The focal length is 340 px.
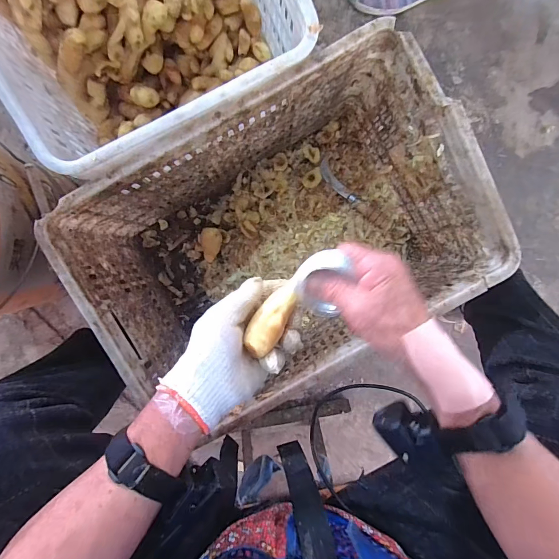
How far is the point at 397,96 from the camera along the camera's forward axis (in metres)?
0.473

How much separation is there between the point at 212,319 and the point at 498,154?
0.681m

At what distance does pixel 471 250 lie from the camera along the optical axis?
501 mm

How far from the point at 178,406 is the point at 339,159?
54.1 centimetres

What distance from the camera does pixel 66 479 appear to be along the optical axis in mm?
283

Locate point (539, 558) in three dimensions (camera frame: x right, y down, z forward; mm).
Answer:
(191, 205, 250)

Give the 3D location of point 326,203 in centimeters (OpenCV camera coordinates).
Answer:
(9.1, -14.6, 65.5)

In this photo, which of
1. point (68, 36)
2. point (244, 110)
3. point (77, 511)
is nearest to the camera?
point (77, 511)

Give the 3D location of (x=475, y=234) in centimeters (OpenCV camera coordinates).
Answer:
(27.4, -6.4, 47.7)

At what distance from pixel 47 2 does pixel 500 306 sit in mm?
775

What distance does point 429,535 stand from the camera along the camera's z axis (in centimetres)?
34.3

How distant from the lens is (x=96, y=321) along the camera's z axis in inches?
16.64

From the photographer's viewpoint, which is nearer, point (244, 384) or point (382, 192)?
point (244, 384)

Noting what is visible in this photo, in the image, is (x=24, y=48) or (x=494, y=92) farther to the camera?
(x=494, y=92)

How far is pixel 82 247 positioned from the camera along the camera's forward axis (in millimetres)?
477

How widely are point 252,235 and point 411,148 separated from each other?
304 mm

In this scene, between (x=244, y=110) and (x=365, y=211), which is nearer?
(x=244, y=110)

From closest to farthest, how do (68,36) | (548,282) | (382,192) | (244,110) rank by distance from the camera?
(244,110) < (68,36) < (382,192) < (548,282)

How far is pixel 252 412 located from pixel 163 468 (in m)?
0.172

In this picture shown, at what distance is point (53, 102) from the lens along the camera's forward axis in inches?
19.39

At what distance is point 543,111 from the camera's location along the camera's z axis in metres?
0.698

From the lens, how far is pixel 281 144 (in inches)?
24.22

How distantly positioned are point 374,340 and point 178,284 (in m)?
0.502
